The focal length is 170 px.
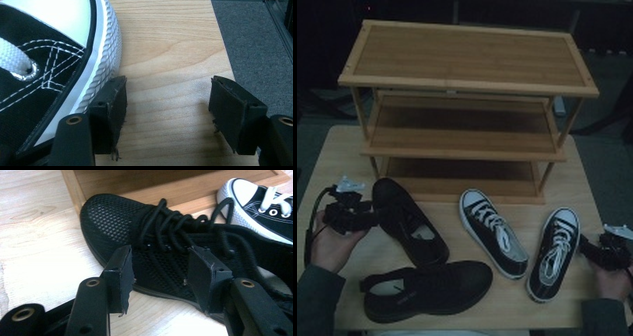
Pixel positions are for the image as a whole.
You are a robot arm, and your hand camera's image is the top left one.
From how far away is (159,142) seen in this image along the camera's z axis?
0.101 meters

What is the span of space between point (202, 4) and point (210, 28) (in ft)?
0.109

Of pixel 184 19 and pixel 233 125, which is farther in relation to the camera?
pixel 184 19

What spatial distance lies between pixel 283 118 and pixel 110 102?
0.216ft

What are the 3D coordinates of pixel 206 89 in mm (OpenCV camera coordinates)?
(42, 5, 117)

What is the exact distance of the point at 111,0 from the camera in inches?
6.65

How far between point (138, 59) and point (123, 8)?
64mm

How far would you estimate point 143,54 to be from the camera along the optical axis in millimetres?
134

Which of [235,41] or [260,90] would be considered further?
[235,41]

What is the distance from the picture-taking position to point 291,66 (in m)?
0.758

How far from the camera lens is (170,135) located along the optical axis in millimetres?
103

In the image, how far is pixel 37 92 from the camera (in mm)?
77

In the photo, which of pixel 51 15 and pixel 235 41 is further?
pixel 235 41

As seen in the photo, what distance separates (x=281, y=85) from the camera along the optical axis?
2.344 feet

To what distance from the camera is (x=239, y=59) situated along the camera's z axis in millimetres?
788

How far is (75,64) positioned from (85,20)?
0.094 feet

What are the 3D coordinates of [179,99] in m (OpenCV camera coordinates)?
(0.022, 0.011, 0.114)

